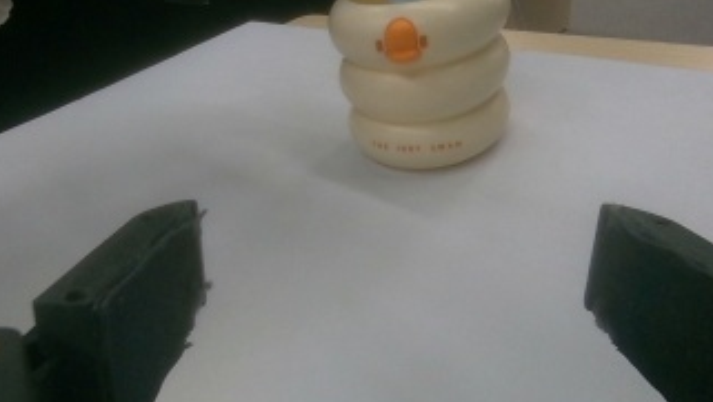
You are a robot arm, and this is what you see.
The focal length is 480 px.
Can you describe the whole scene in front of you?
My two dark gripper fingers are open on either side of the view, above a plain white surface. Beyond them stands a cream object made of rounded, stacked rings, with an orange beak-like piece on its front and small lettering near its base. Its top is cut off by the edge of the picture, and a dark area fills the upper left corner.

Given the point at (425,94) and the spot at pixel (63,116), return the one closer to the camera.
The point at (425,94)

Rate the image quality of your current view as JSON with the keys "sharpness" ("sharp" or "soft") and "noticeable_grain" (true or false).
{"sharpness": "soft", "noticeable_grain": true}

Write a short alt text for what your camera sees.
A cream-colored ringed object with an orange beak-like piece stands on a white surface beyond two dark gripper fingers.

